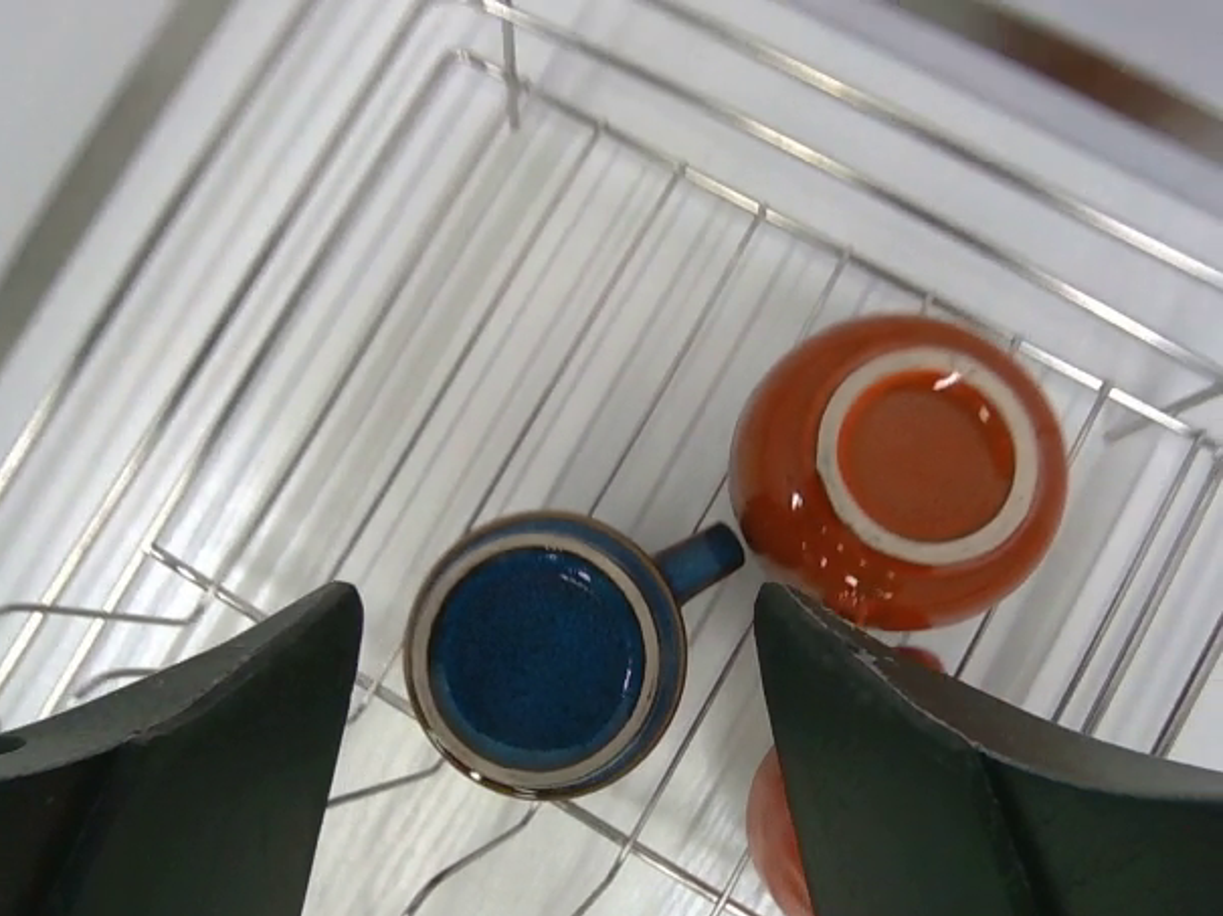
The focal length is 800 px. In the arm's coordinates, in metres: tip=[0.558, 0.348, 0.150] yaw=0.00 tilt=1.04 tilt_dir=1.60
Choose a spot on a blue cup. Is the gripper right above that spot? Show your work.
Blue cup: pixel (546, 642)
Spot straight below the gripper: (559, 601)
Gap right in the image ~ -0.002 m
Gap up in the image ~ -0.008 m
Image right, in the arm's axes = (cos(yaw), sin(yaw)) = (cos(0.00), sin(0.00)) = (1.000, 0.000)
Image up, in the arm's axes = (-sin(yaw), cos(yaw)) = (0.000, 1.000)
Move = gap right * image right + gap up * image up = -0.002 * (1.000, 0.000) + (-0.008) * (0.000, 1.000) = (-0.002, -0.008) m
Goal = tip + move = (0.558, 0.348) + (-0.002, -0.008) = (0.556, 0.340) m
Distance to move = sqrt((-0.002)**2 + (-0.008)**2) = 0.008 m
Lined up (within 0.02 m)? 0.008 < 0.02, so yes
